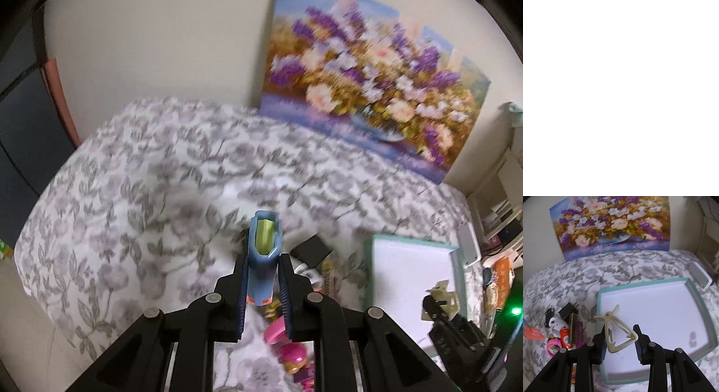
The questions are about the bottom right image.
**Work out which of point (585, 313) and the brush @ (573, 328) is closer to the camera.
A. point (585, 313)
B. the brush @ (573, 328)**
B

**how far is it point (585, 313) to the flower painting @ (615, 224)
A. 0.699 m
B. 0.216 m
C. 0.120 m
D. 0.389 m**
D

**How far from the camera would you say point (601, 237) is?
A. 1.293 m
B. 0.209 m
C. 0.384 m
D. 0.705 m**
C

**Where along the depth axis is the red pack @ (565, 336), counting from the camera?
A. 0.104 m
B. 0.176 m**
B

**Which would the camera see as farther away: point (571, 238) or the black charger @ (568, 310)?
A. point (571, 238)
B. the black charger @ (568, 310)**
A

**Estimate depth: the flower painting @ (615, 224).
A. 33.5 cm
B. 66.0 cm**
A

